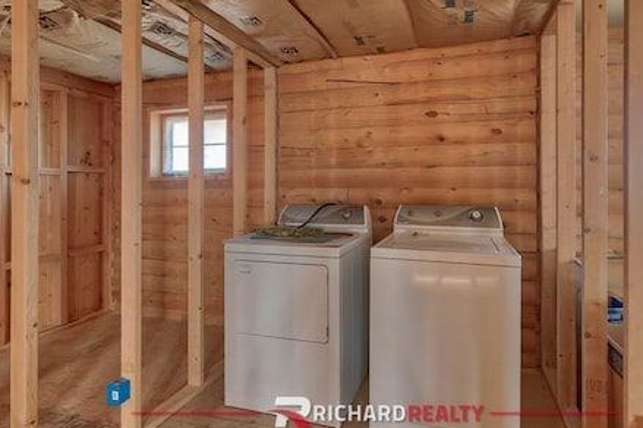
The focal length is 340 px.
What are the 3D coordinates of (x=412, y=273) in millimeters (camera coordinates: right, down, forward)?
(432, 267, 1566)

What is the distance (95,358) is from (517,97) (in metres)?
3.37

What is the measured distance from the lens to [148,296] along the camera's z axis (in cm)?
346

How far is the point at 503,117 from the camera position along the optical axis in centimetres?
211

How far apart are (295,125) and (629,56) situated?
7.17 feet

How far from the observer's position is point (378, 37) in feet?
7.02

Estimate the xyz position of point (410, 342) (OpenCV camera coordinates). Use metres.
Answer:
(0.43, 0.58, 1.59)

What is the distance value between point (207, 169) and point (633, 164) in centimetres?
301

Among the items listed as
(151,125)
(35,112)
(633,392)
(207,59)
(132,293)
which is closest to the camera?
(633,392)

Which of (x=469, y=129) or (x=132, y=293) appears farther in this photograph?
(x=469, y=129)

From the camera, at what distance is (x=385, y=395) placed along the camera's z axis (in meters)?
1.67

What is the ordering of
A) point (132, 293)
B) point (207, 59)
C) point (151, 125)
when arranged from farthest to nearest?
point (151, 125) → point (207, 59) → point (132, 293)

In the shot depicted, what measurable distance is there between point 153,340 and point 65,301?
993mm

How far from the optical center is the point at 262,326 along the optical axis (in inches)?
75.6

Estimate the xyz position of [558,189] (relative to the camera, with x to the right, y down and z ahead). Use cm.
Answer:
(133, -13, 173)

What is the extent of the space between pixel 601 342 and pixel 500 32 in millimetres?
1824

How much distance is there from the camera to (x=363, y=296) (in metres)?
2.06

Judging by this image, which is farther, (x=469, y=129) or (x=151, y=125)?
(x=151, y=125)

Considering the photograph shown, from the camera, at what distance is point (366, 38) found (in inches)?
85.7

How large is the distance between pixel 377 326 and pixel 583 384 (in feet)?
2.91

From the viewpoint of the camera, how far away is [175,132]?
11.4 feet

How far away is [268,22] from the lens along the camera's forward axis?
6.76 feet
